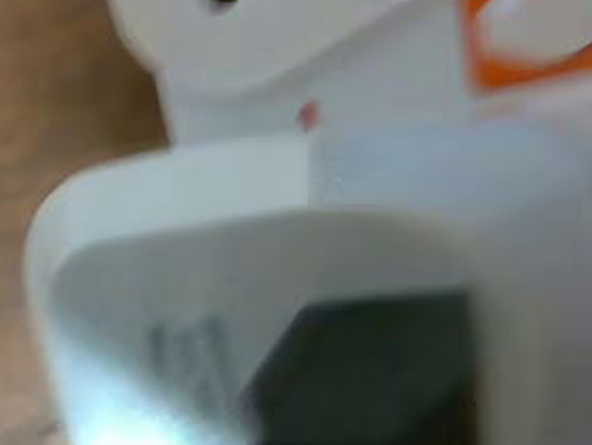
Query: Point column 211, row 62 is how far from point column 150, row 51, in centimetres?
Result: Roughly 0.9 cm.
Query: Checking: how far is point column 449, row 173 from my camera right now, in centimetres?
Result: Point column 449, row 173 sits about 7.2 cm away.
Query: What's the z-distance of point column 211, row 62 from the camera, in centimetres?
Result: The camera is 9.7 cm from point column 211, row 62.
Query: What is the true 3D distance from point column 194, row 422 to point column 253, row 258, in centimetres?
Result: I'd say 2.2 cm.
